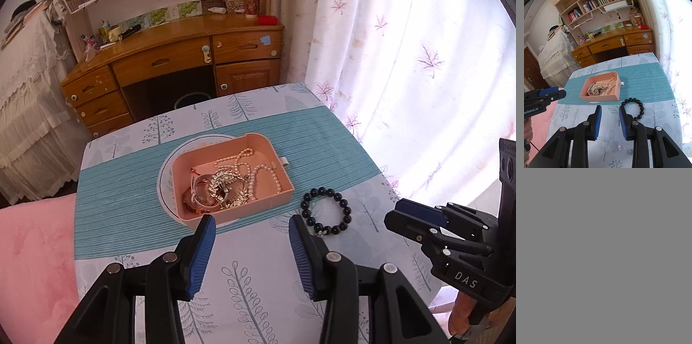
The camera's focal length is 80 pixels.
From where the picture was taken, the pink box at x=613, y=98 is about 0.280 m away.
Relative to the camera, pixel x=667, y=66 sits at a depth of 0.545 m.
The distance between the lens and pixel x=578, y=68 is 1.353 m.
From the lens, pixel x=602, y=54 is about 1.036 m away.
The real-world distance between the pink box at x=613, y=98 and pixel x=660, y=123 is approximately 0.186 m.
